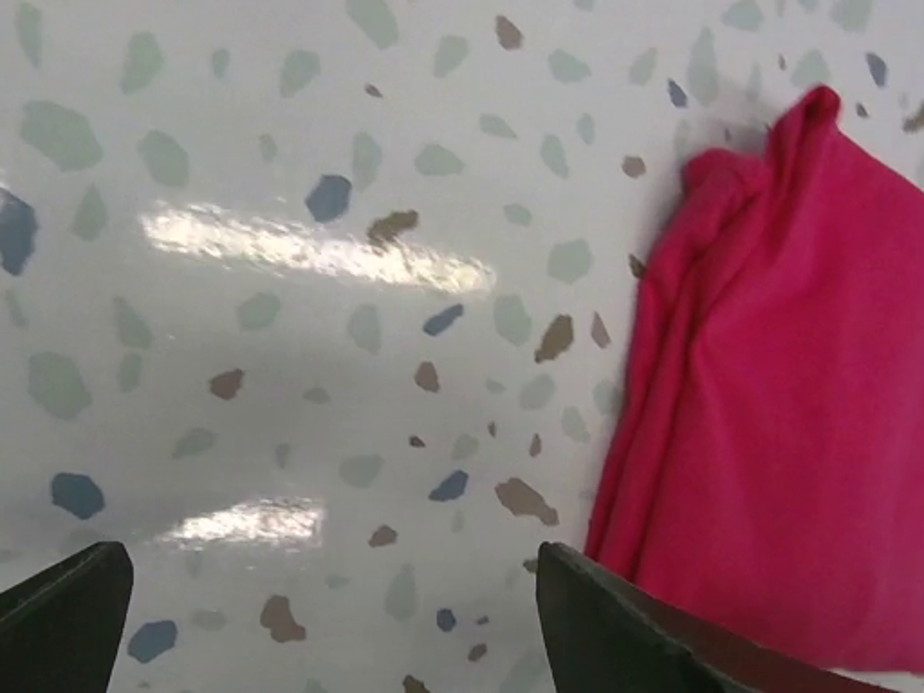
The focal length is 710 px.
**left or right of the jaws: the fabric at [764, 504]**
Right

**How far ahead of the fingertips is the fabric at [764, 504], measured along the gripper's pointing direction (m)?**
~0.072 m

